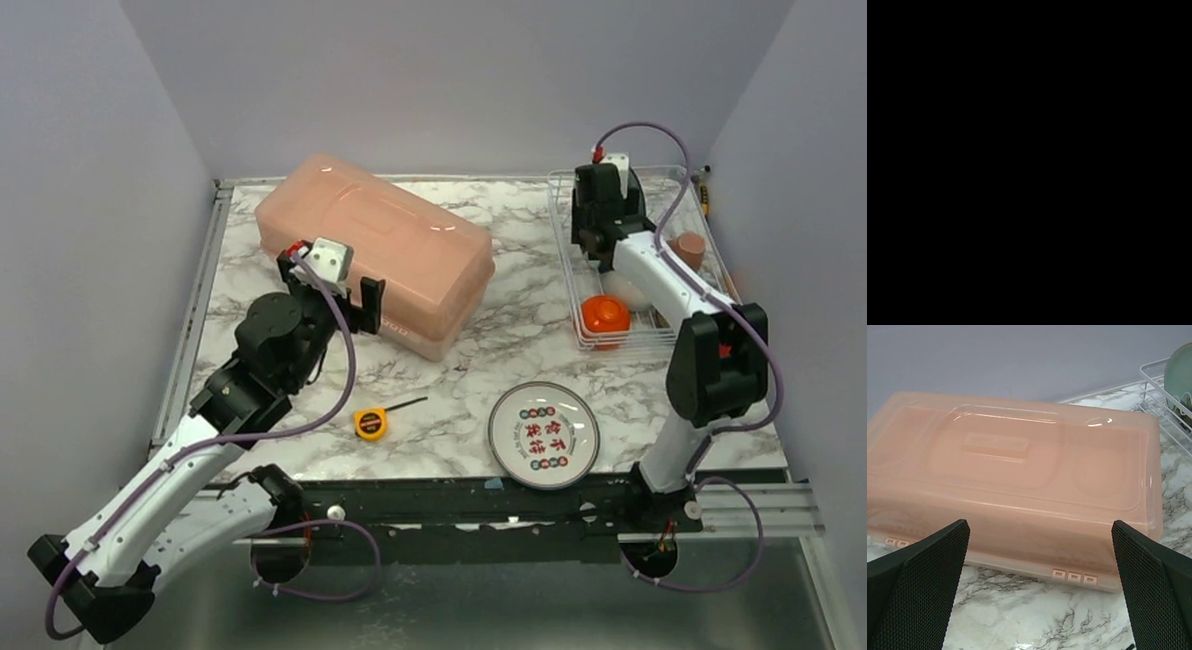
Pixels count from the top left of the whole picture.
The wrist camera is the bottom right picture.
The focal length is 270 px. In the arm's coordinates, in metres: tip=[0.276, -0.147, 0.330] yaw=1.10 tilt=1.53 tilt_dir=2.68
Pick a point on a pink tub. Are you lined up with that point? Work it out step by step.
Pink tub: at (1016, 476)
Where the gripper would land if lowered vertically: (1058, 633)
Gap right in the image ≈ -0.040 m
Gap up in the image ≈ 0.128 m
Image right, in the arm's axes = (cos(yaw), sin(yaw)) = (cos(1.10), sin(1.10)) = (0.454, 0.891)
Image up, in the arm's axes = (-sin(yaw), cos(yaw)) = (-0.891, 0.454)
Move = gap right · image right + gap up · image up = -0.040 · (0.454, 0.891) + 0.128 · (-0.891, 0.454) = (-0.132, 0.022) m
Goal = tip + move = (0.276, -0.147) + (-0.132, 0.022) = (0.144, -0.125) m
Distance to move = √((-0.132)² + 0.022²) = 0.134 m
Lined up (within 0.02 m)? 0.134 ≥ 0.02, so no
